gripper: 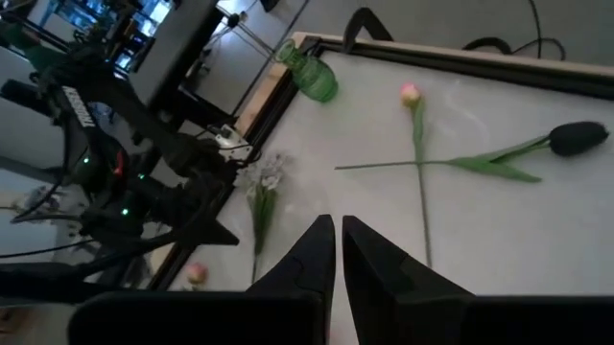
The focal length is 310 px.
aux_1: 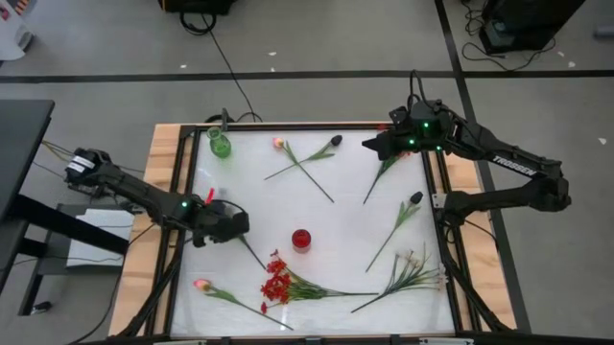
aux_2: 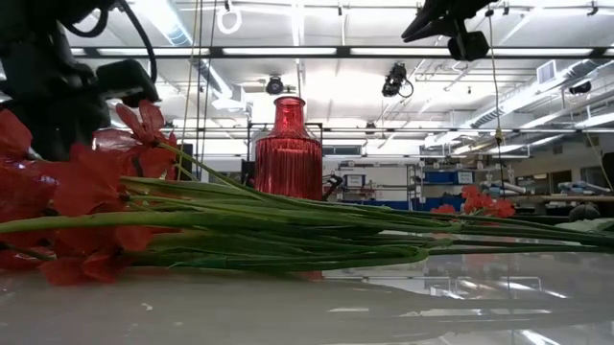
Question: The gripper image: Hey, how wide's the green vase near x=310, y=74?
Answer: 6.7 centimeters.

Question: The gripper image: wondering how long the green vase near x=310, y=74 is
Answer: 13.8 centimeters.

